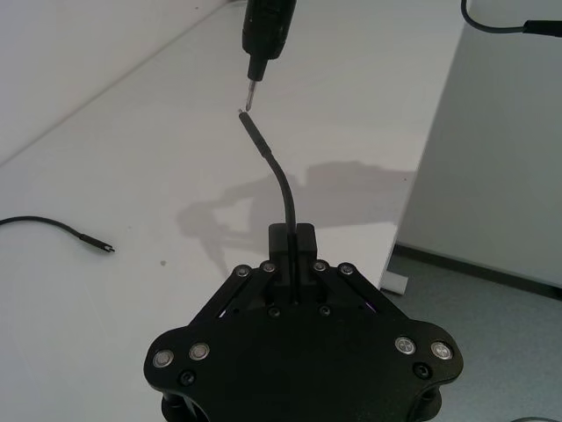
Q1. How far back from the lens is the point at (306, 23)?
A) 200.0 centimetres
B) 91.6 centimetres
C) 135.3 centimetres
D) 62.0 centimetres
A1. D)

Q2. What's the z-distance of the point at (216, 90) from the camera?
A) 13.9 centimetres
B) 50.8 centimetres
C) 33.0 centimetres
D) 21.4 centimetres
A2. B)

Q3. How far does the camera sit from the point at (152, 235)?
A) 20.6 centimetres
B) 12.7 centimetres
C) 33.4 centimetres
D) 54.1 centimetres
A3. C)

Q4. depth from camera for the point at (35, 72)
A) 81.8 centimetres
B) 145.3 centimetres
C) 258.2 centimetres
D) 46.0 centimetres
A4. D)

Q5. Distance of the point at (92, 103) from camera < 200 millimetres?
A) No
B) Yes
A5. A)

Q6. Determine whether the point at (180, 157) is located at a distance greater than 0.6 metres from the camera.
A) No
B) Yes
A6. A)

